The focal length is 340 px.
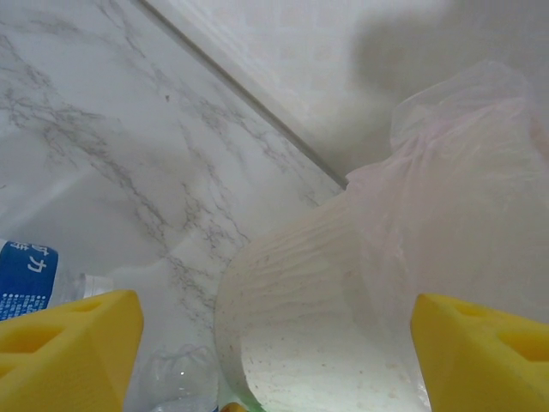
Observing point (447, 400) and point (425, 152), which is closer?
point (447, 400)

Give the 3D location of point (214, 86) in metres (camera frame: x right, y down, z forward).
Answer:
(-0.083, -0.166, 0.470)

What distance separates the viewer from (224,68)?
502 millimetres

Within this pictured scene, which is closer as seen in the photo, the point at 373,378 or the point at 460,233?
the point at 460,233

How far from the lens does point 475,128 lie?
0.633 feet

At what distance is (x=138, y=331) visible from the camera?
0.095m

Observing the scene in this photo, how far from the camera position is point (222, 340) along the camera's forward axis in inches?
13.10

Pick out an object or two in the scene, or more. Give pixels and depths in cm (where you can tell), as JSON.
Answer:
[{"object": "thin liner", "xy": [463, 197], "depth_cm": 17.3}, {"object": "bin wall", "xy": [326, 326], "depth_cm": 23.1}, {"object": "clear bottle", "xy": [171, 378]}, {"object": "blue-labelled bottle", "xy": [26, 279], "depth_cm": 20.5}]

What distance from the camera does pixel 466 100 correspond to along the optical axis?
241 millimetres

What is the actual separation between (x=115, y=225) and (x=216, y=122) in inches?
7.85

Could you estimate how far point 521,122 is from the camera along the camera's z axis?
0.178 metres

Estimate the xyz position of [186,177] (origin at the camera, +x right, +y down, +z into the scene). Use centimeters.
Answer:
(-10.0, -3.2, 38.7)

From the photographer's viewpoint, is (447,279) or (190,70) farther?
(190,70)

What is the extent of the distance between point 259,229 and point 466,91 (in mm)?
275

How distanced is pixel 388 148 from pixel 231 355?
0.410 metres

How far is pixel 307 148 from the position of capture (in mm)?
590

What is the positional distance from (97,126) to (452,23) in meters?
0.413

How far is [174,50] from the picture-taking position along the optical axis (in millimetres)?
441
